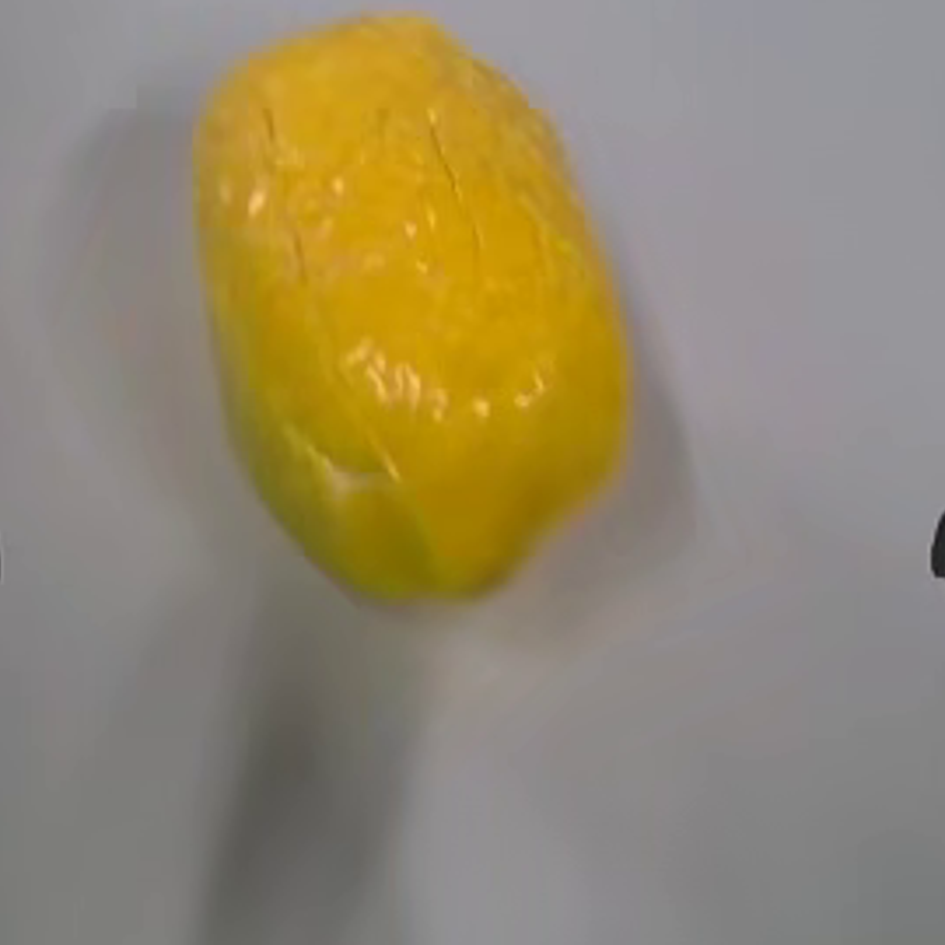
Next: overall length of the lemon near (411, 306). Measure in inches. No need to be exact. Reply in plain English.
The estimated length of the lemon near (411, 306) is 3 inches.
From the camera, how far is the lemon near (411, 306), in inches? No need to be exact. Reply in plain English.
Relative to the camera, the lemon near (411, 306) sits at a depth of 6 inches.
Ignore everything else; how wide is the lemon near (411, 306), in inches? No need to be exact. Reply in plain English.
The real-world width of the lemon near (411, 306) is close to 2 inches.
